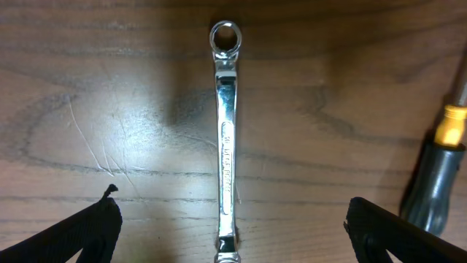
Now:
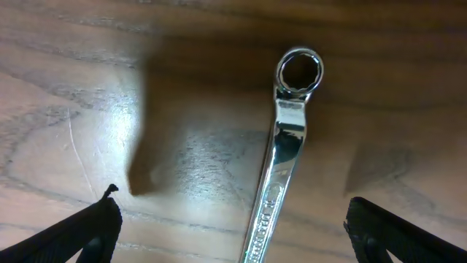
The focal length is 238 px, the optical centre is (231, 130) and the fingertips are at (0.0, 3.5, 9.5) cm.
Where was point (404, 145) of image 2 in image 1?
[316, 83]
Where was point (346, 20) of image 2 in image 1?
out of view
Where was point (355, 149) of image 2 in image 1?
[282, 91]
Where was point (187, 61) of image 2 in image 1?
[148, 44]
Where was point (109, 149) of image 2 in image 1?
[102, 121]
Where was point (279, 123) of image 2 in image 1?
[220, 76]
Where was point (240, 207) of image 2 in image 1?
[209, 152]
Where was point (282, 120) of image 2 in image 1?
[220, 74]
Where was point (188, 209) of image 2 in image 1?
[170, 160]
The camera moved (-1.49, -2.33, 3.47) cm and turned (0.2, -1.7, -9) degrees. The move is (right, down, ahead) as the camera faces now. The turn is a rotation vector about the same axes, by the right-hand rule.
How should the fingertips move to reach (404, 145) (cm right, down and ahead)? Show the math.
In image 1: (316, 83)
Lens distortion: small
Without the rotation = (316, 83) rotated by (-0.2, 1.7, 9) degrees = (330, 98)
Shift in x = 330 - 404 = -74 px
Pixels from centre = 330 - 231 = 99 px
Depth = (focal length * move right - pixels from centre * move ahead) / shift = (238 * (-1.49) - 99 * 3.47) / (-74) = (-354.62 - 343.53) / (-74) = -698.15 / (-74) = 9.4 cm
Right of the camera = (x - centre x) * depth / focal length = (404 - 231) * 9.4 / 238 = 6.8 cm
Down from the camera = (y - centre y) * depth / focal length = (145 - 130) * 9.4 / 238 = 0.6 cm
From the fingertips = (right, down, depth) - fingertips = (6.8, 0.6, 9.4) - (0.0, 3.5, 9.5) = (6.8, -2.9, -0.1) cm
Is that point where the fingertips would close? no
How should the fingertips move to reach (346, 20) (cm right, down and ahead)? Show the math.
In image 1: out of view, so can't triangulate
Depth ≈ 7.7 cm
Right of the camera = (x - centre x) * depth / focal length = (346 - 231) * 7.7 / 238 = 3.7 cm
Down from the camera = (y - centre y) * depth / focal length = (20 - 130) * 7.7 / 238 = -3.6 cm
From the fingertips = (right, down, depth) - fingertips = (3.7, -3.6, 7.7) - (0.0, 3.5, 9.5) = (3.7, -7.1, -1.8) cm
Is that point where the fingertips would close? no
